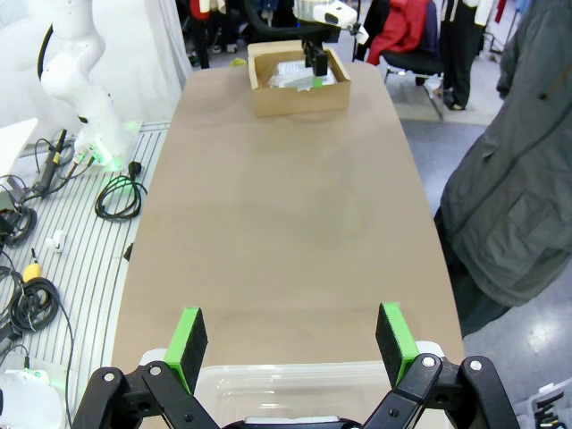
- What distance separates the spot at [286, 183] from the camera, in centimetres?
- Roughly 66.9 cm
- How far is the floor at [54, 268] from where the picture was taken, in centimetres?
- Roughly 72.2 cm
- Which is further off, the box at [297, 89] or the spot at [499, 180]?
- The box at [297, 89]
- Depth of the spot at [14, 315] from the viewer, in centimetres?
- Roughly 60.5 cm
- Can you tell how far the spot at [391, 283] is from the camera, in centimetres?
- Roughly 53.6 cm
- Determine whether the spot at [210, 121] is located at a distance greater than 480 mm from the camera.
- Yes
